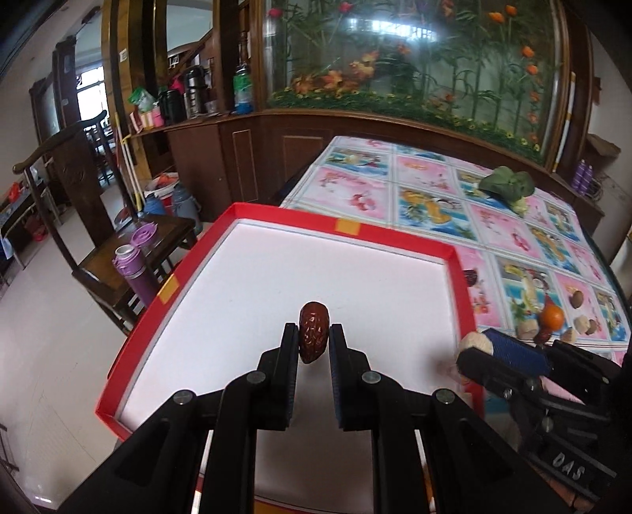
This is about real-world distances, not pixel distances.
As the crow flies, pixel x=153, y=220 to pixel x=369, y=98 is 1194 millimeters.
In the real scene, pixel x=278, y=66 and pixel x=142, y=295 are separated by 1328 millimeters, point to point.
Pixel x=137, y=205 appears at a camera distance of 1511 millimeters.
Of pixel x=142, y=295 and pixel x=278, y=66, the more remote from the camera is pixel x=278, y=66.
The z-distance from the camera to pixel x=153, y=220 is 787 millimeters.
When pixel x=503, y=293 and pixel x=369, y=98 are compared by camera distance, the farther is pixel x=369, y=98.
